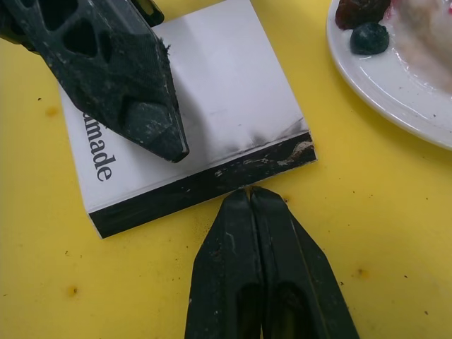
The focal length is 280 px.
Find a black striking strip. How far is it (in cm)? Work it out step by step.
Pixel: (286, 155)
Endpoints: (96, 226), (313, 145)
Size in the image = √((313 − 96)² + (226 − 145)²) = 232 px
Actual size ≈ 8.6 cm
Depth = focal length × actual size / size in the image = 280 × 8.6 / 232 = 10.4 cm
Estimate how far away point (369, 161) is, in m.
0.105
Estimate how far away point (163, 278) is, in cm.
9.7
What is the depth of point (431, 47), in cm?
10.1
